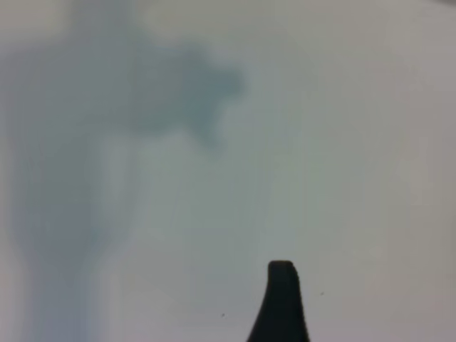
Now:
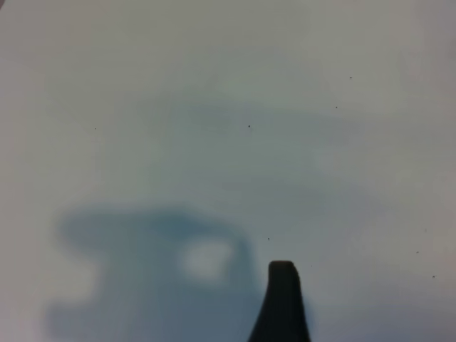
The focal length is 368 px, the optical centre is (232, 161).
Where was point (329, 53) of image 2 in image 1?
[311, 272]
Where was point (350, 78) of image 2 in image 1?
[328, 305]
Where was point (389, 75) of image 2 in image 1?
[369, 303]
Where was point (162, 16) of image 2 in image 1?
[121, 207]
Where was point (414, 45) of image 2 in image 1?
[403, 264]
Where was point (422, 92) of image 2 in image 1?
[397, 326]
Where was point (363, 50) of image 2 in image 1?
[349, 268]
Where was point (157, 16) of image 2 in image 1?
[116, 207]
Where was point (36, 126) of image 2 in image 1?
out of view
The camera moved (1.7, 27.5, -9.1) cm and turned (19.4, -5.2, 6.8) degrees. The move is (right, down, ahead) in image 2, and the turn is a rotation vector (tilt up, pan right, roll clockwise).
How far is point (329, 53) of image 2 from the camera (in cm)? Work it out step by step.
Match in image 1: (311, 272)
Lens distortion: small
With the camera's turn undone = (311, 272) rotated by (-19.4, 5.2, -6.8) degrees = (389, 420)
Parallax in y = 420 - 53 = 367 px
Pixels from centre = 420 - 161 = 259 px
Depth = (focal length * move down - pixels from centre * move ahead) / parallax = (368 * 27.5 - 259 * (-9.1)) / 367 = (10120 - (-2356.9)) / 367 = 12476.9 / 367 = 34.0 cm
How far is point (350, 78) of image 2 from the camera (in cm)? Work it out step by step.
Match in image 1: (328, 305)
Lens distortion: small
With the camera's turn undone = (328, 305) rotated by (-19.4, 5.2, -6.8) degrees = (421, 468)
Parallax in y = 468 - 78 = 390 px
Pixels from centre = 468 - 161 = 307 px
Depth = (focal length * move down - pixels from centre * move ahead) / parallax = (368 * 27.5 - 307 * (-9.1)) / 390 = (10120 - (-2793.7)) / 390 = 12913.7 / 390 = 33.1 cm
